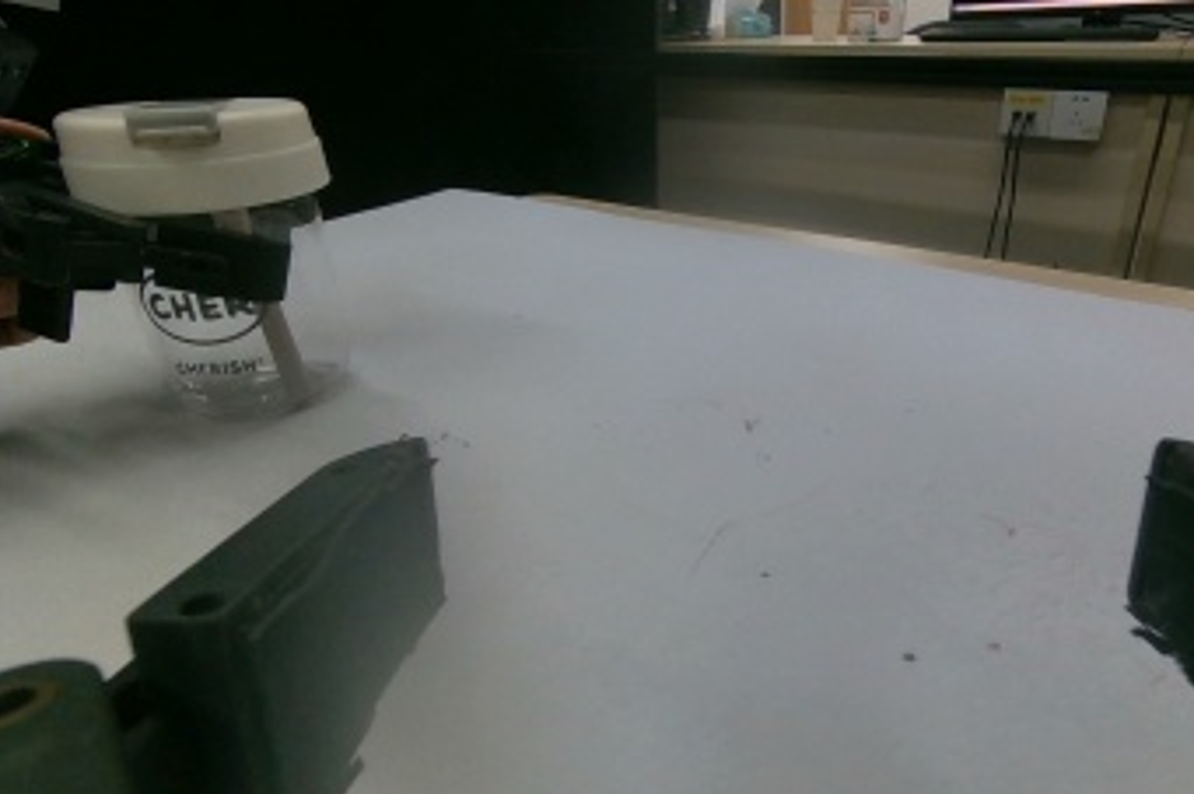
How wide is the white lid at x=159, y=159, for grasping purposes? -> 35 mm
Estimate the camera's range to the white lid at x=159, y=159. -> 248 mm
